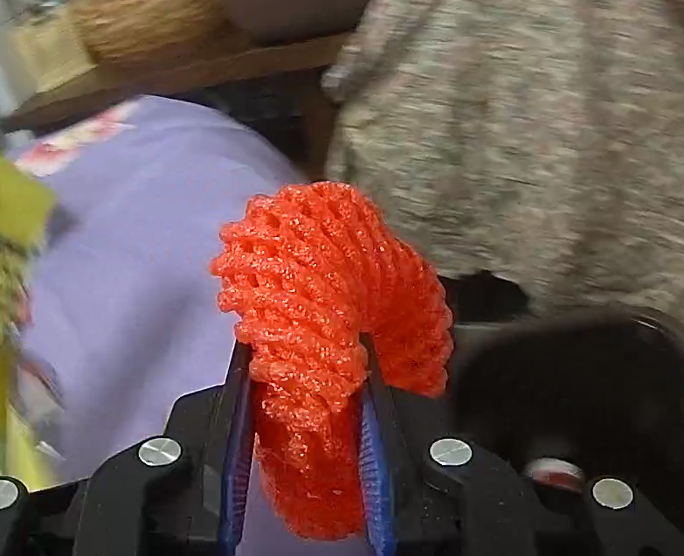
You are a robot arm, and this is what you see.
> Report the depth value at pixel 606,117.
58.2 cm
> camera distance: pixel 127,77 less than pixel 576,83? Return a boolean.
False
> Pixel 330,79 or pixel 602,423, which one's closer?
Pixel 602,423
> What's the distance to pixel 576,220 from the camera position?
65.8 cm
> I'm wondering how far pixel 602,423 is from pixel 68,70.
112.4 cm
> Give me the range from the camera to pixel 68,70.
96.4 cm
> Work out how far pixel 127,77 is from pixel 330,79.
36.5 cm
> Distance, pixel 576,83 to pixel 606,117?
6.3 cm
